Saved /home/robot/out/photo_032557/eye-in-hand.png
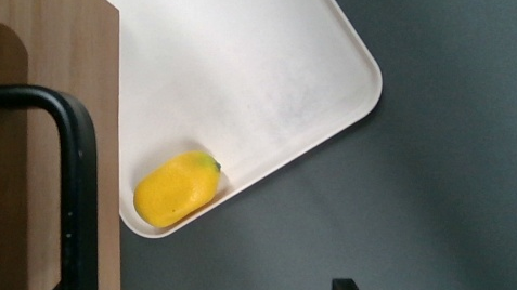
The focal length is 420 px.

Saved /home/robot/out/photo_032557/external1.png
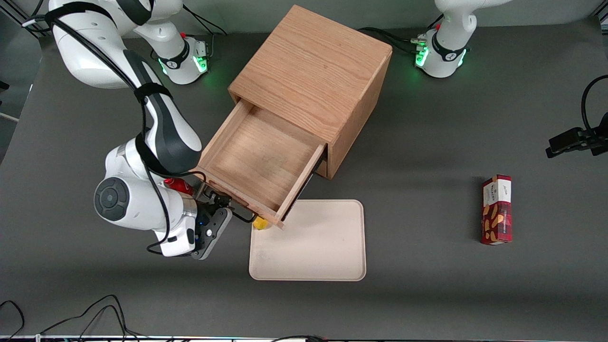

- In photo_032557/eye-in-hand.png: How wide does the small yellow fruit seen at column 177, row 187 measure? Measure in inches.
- That'd be about 1.9 inches.
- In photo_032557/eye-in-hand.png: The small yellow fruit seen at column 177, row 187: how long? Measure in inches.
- Roughly 3.2 inches.
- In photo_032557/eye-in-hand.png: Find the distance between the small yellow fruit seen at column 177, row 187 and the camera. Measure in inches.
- Roughly 13.8 inches.
